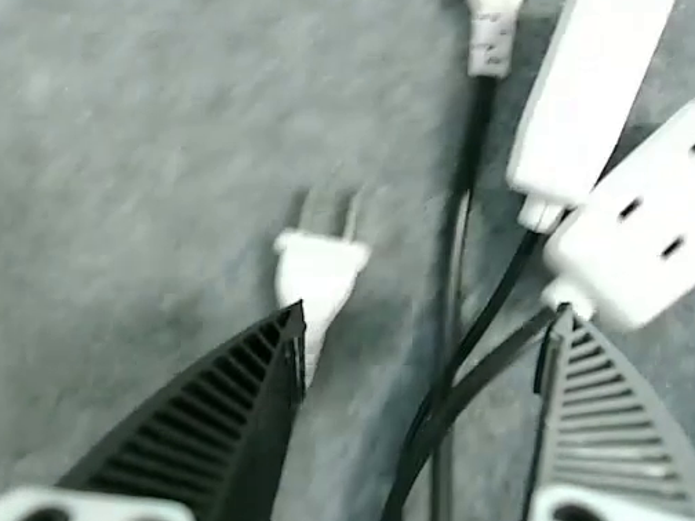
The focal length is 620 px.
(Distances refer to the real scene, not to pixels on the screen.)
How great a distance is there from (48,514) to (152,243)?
0.114 meters

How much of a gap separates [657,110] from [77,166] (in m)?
0.163

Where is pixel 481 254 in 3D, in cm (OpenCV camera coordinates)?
(3.6, -0.2, 16.6)

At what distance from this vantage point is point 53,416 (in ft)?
0.606

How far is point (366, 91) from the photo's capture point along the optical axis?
172mm

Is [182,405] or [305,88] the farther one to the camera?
[305,88]

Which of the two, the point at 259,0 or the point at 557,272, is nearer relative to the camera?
the point at 557,272

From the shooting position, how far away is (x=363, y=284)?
17.0cm

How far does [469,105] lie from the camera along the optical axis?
0.167 m

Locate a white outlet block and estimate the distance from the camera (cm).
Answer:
(666, 212), 13.9 cm

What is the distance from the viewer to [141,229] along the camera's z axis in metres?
0.182

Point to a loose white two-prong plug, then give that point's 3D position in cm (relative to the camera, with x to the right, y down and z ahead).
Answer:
(315, 272), at (-0.8, 0.3, 16.0)

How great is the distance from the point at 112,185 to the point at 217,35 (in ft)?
0.178

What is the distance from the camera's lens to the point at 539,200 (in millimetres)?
147

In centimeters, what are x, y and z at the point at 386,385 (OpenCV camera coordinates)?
(1.0, 3.3, 16.8)

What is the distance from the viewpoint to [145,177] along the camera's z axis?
182 mm

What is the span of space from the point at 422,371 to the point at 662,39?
106 mm

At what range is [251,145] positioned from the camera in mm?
177

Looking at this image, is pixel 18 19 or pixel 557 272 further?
pixel 18 19
